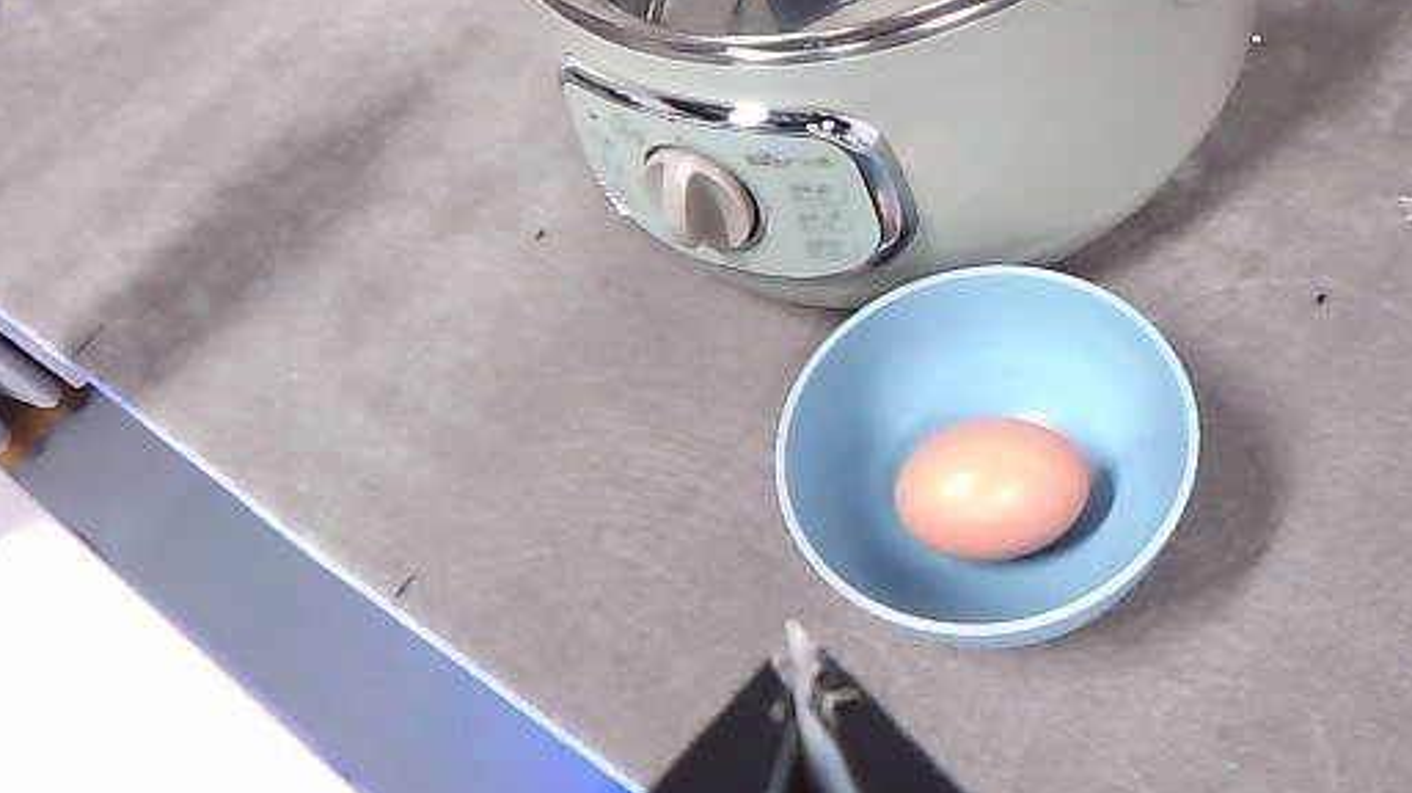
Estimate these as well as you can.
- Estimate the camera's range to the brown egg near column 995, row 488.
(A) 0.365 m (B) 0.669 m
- (A)
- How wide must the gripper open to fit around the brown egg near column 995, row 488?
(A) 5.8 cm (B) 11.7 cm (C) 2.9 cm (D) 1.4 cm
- (A)
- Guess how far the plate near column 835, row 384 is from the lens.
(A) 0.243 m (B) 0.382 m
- (B)
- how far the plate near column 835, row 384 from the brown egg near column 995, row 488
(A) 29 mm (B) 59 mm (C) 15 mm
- (B)
